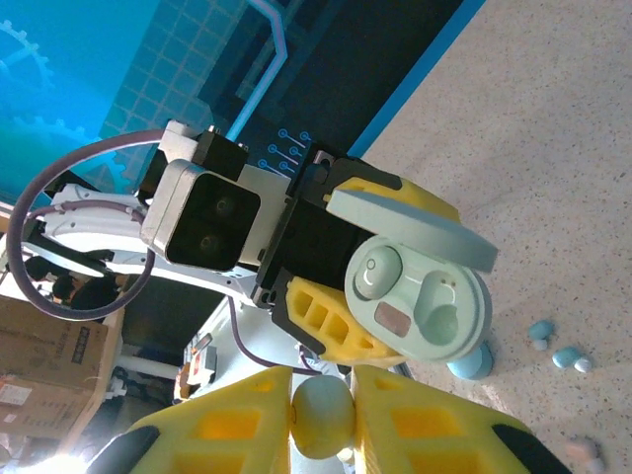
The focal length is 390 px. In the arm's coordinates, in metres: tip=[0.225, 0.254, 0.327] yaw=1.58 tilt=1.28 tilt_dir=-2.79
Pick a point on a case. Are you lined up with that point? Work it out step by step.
Case: pixel (420, 296)
Going straight down, the gripper lands at: (323, 384)
Gap right in the picture ≈ 0.004 m
Gap up in the picture ≈ 0.039 m
Picture right, in the arm's axes = (cos(yaw), sin(yaw)) = (cos(1.58), sin(1.58)) = (-0.009, 1.000)
Picture up, in the arm's axes = (-sin(yaw), cos(yaw)) = (-1.000, -0.009)
Move = gap right * picture right + gap up * picture up = 0.004 * (-0.009, 1.000) + 0.039 * (-1.000, -0.009) = (-0.039, 0.004) m
New position = tip + move = (0.225, 0.254) + (-0.039, 0.004) = (0.186, 0.258) m
Distance to move = sqrt((-0.039)^2 + 0.004^2) = 0.039 m
Lined up (within 0.02 m)? 0.039 >= 0.02, so no
